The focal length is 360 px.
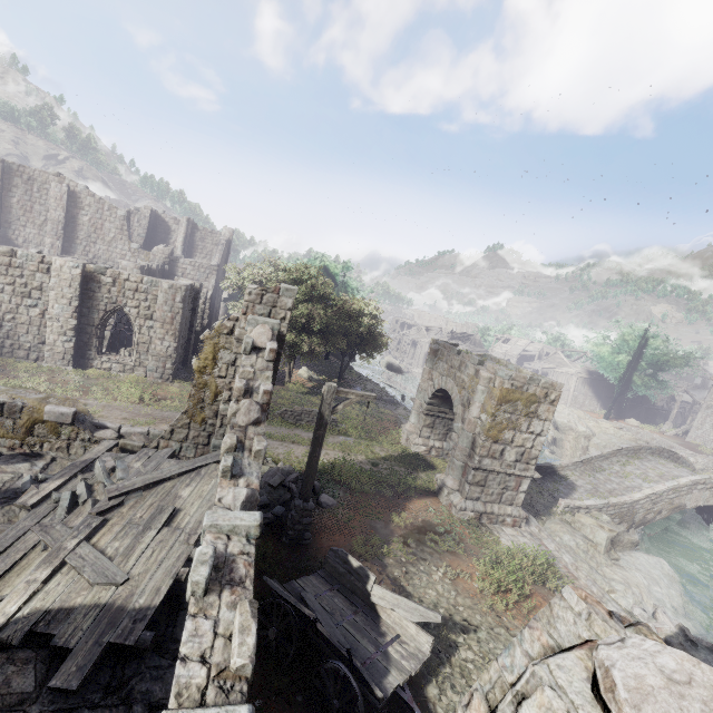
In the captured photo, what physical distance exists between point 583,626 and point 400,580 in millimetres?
9326

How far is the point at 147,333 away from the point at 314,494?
1431cm

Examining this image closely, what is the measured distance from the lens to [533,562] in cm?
1177

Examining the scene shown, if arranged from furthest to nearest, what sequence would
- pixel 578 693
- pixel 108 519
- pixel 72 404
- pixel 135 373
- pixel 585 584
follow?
pixel 135 373 → pixel 585 584 → pixel 72 404 → pixel 108 519 → pixel 578 693

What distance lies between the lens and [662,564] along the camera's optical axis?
16.3m

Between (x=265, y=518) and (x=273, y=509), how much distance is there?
0.62 metres

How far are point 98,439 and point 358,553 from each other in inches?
310

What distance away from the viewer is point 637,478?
2039cm

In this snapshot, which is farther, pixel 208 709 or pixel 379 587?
pixel 379 587

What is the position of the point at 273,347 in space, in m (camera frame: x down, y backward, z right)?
(-0.22, -8.33, -1.94)

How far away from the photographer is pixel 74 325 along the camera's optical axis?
19.1m

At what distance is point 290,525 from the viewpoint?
33.5 ft

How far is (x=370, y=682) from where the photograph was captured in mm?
5816

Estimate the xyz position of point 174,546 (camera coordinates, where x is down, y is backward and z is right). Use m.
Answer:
(3.53, -6.62, -3.38)

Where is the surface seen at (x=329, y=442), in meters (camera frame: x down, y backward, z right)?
(4.19, -17.28, -1.32)

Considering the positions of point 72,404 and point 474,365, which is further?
point 474,365

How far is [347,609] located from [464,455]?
8166 mm

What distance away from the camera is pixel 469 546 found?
39.5ft

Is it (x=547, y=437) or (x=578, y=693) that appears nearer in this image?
(x=578, y=693)

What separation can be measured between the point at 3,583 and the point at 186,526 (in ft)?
8.91

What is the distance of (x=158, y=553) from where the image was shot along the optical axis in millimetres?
6430

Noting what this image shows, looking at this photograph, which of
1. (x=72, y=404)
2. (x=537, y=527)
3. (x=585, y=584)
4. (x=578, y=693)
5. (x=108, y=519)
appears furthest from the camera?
(x=537, y=527)

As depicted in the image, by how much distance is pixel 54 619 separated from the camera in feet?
17.5
